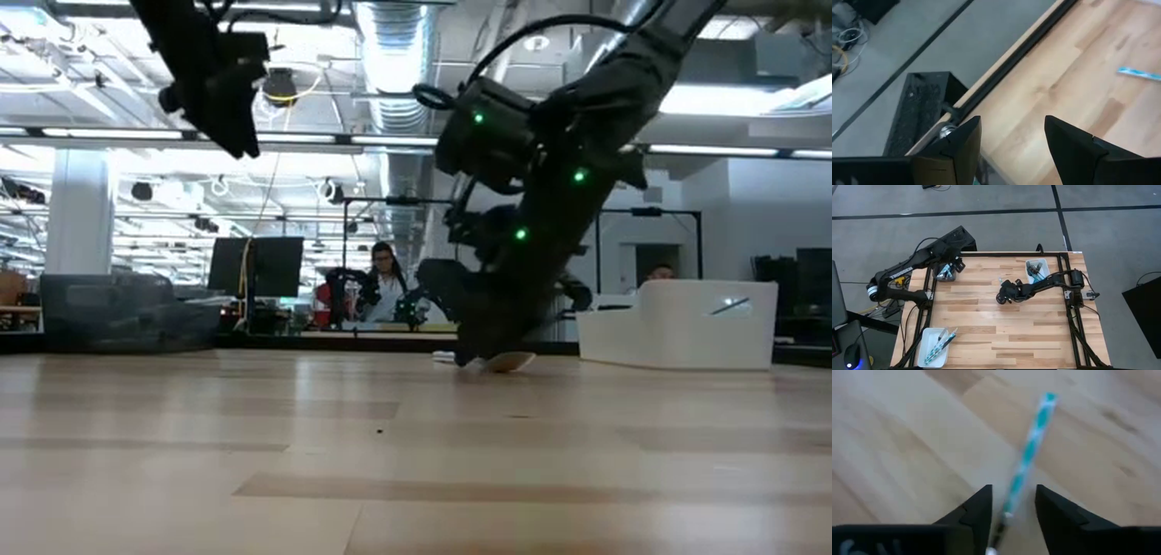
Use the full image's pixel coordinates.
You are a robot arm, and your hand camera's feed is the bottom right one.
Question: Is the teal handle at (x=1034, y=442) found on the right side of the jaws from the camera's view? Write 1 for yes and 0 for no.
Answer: 1

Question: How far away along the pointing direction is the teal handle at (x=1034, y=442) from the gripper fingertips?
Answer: 30 mm

